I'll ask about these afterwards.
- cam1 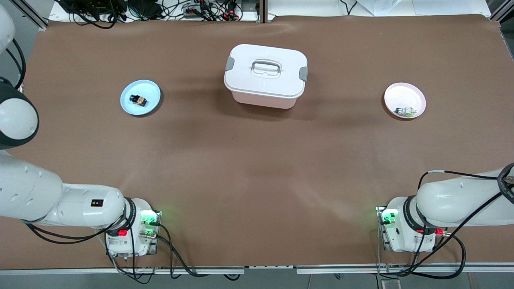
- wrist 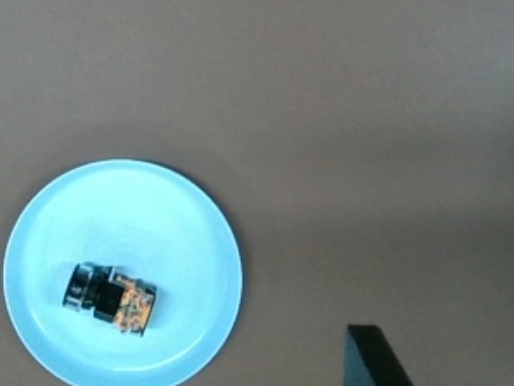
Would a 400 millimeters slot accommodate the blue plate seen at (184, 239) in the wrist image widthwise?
yes
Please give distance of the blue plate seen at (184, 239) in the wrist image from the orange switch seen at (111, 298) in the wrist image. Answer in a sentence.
The 3D distance between the blue plate seen at (184, 239) in the wrist image and the orange switch seen at (111, 298) in the wrist image comes to 72 millimeters.
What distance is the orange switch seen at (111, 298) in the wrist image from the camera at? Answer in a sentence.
The orange switch seen at (111, 298) in the wrist image is at a depth of 506 millimeters.
